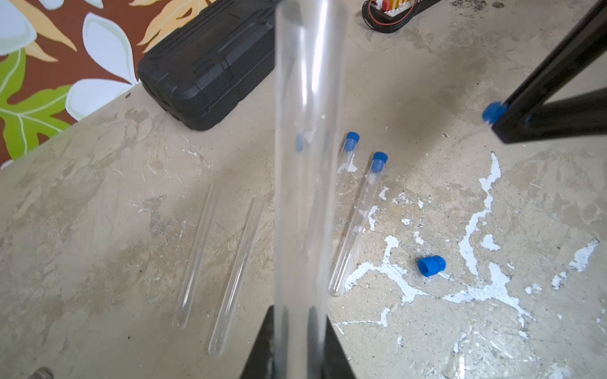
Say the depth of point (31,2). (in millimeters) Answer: 295 millimeters.
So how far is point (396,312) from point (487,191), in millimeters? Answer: 161 millimeters.
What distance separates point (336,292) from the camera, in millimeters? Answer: 227 millimeters.
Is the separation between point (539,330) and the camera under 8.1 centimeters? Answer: No.
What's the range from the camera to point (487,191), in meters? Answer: 0.260 meters.
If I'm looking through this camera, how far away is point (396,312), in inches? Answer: 8.5 inches.
